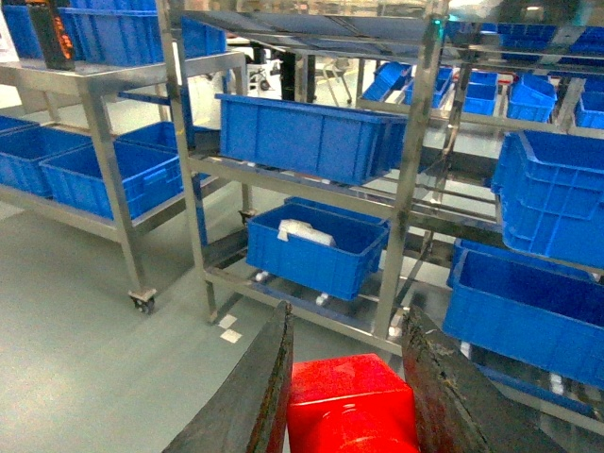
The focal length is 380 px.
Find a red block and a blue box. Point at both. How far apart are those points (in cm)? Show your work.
Red block: at (351, 405), depth ≈ 8.4 cm
Blue box: at (336, 271), depth ≈ 117.8 cm
Difference in the image plane ≈ 10.8 cm
Depth difference = 117.8 - 8.4 = 109.4 cm
Distance = √(difference in the image plane² + depth difference²) = √(10.8² + 109.4²) = 109.9 cm
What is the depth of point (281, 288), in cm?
136.5
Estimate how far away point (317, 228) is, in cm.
151.5
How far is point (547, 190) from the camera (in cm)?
61.0
